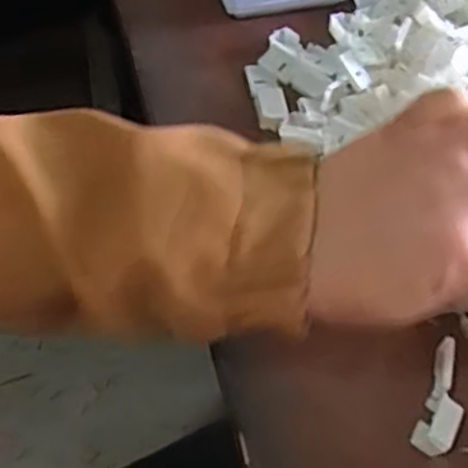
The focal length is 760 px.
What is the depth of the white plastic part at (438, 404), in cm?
36.9
